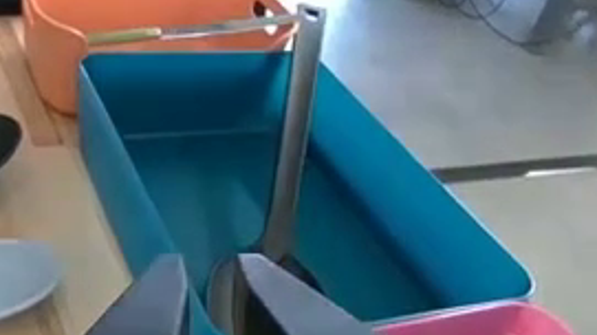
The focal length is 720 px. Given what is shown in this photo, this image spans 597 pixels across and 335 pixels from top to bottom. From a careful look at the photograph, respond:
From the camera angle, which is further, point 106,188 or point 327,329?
point 106,188

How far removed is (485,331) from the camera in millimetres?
375

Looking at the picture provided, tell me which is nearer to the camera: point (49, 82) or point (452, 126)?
point (49, 82)

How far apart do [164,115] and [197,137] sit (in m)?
0.033

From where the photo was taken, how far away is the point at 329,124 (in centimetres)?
53.9

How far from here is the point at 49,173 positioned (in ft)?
1.495

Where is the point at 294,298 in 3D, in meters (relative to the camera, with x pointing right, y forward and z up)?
(-0.001, 0.091, -0.016)

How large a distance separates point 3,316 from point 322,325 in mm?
287

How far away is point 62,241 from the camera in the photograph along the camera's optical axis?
0.407 meters

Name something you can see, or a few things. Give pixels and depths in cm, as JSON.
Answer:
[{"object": "slim grey handle", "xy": [291, 133], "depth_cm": 46.9}, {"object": "teal tray", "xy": [424, 228], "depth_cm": 45.9}]

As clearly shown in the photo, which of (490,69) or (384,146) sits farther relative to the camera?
(490,69)

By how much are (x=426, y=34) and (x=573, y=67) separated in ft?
2.136

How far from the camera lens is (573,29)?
3.677 metres

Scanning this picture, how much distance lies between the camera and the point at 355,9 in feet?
10.810

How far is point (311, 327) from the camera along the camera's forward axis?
8.2cm

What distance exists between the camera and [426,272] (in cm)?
45.5

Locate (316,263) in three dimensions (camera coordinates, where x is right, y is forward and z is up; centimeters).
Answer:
(0.9, 46.1, -6.0)

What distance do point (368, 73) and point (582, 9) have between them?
1255 mm
